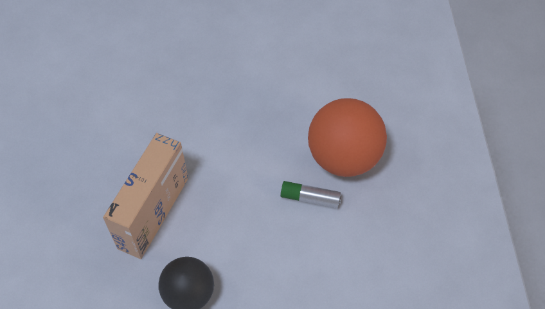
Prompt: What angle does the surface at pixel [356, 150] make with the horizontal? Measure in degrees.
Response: 50 deg

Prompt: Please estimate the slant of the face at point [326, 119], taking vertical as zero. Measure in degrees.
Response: 54 deg

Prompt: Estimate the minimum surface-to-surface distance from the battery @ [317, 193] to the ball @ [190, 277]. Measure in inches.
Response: 4 in

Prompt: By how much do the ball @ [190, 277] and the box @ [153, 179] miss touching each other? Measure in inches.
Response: 1 in

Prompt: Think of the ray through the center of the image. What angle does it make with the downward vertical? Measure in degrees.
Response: 31 deg

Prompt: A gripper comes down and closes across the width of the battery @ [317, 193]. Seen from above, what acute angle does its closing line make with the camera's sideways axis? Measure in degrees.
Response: 77 deg

